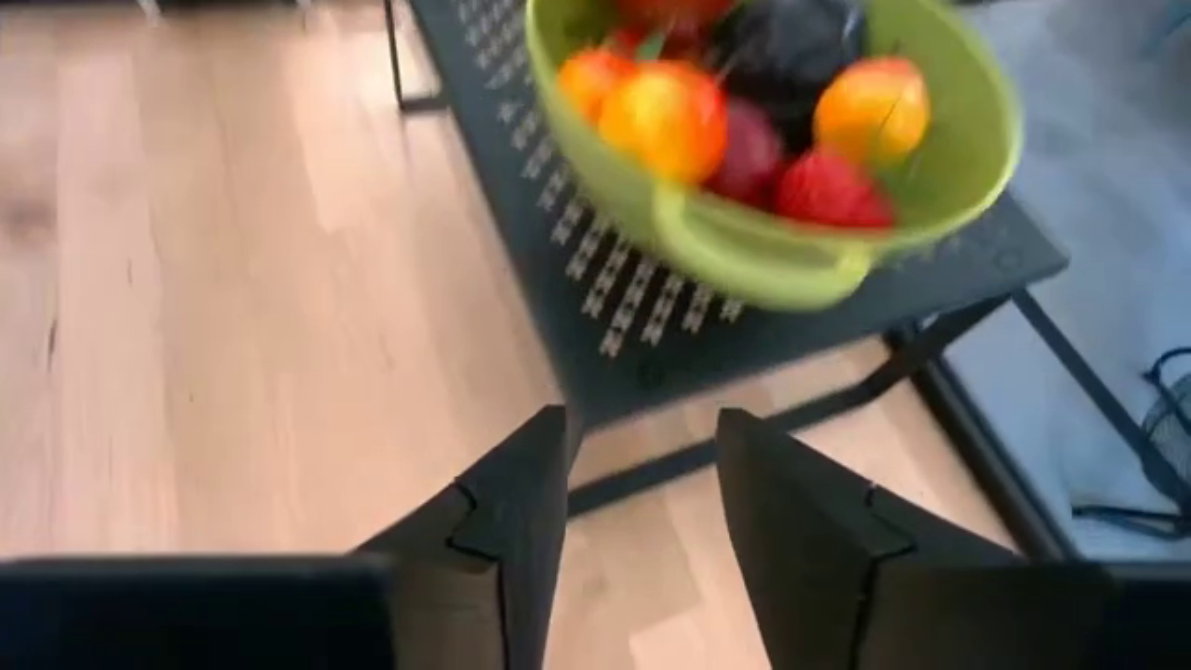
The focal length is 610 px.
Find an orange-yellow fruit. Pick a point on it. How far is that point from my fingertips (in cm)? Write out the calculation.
Where the fingertips would meet: at (651, 436), depth ≈ 10.9 cm
Orange-yellow fruit: at (875, 103), depth ≈ 17.2 cm
Forward = object depth - fingertip depth = 17.2 - 10.9 = 6.3 cm
Right of the fingertips ≈ 7.1 cm
Down from the fingertips ≈ -8.4 cm
Distance = sqrt(forward^2 + right^2 + down^2) = sqrt(6.3^2 + 7.1^2 + (-8.4)^2) = 12.7 cm
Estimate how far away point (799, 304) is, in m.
0.136
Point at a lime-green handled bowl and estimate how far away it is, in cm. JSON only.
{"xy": [778, 263], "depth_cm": 13.7}
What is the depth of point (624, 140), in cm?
14.7
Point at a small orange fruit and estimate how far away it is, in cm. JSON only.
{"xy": [598, 67], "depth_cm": 16.6}
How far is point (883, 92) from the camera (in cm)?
17.3
